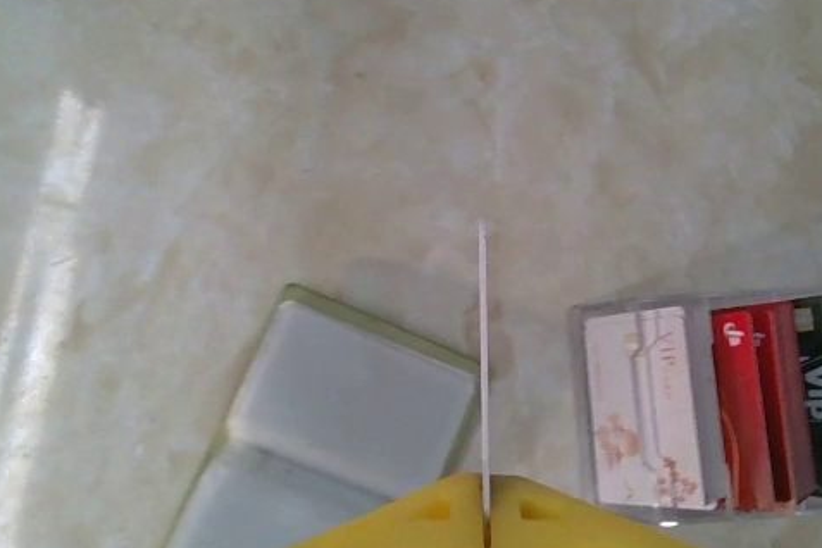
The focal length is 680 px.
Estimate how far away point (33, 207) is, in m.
0.312
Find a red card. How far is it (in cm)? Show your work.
Pixel: (736, 352)
Edge pixels: (729, 310), (754, 508)
Apparent size = sqrt((754 - 729)**2 + (508 - 310)**2) = 200 px
Real size ~ 8.7 cm
Depth = focal length * real size / apparent size = 680 * 8.7 / 200 = 29.6 cm
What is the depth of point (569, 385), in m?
0.348
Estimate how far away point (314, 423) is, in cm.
30.7
